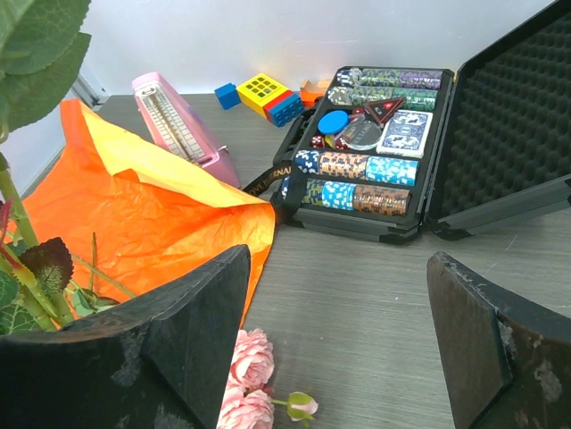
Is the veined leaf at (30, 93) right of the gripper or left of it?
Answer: To line up with the veined leaf at (30, 93), the gripper must shift left.
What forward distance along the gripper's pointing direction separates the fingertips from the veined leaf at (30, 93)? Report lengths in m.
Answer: In the pointing direction, the distance still to close between the jaws and the veined leaf at (30, 93) is 0.028 meters.
